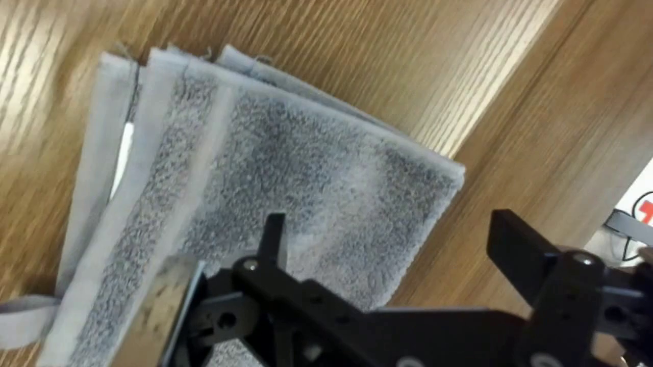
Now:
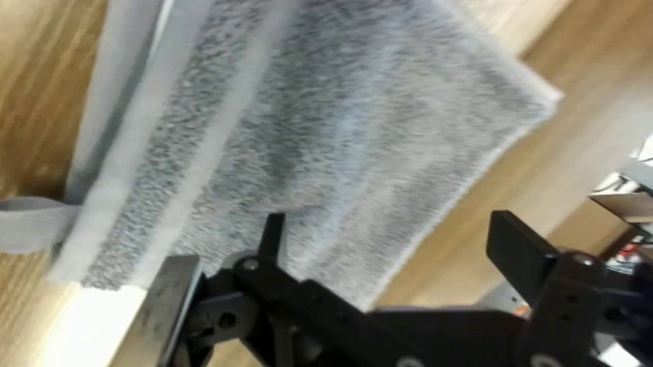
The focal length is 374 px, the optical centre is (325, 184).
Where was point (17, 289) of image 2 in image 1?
out of view
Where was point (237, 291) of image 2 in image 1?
on the gripper
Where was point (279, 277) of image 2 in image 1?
on the gripper
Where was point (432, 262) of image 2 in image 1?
out of view
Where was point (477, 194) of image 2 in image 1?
hidden
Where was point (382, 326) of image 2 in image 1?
on the gripper
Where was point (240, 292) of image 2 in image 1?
on the gripper
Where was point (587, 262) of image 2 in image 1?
on the gripper
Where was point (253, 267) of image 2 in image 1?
on the gripper
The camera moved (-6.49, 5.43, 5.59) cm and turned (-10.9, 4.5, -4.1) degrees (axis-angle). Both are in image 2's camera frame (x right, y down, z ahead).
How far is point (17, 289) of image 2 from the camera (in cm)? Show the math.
Same point in image 1: out of view, so can't triangulate
Estimated depth ≈ 15.5 cm
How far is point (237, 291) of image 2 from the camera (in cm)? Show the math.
Same point in image 1: it moves with the camera, so can't triangulate
Estimated depth ≈ 11.0 cm
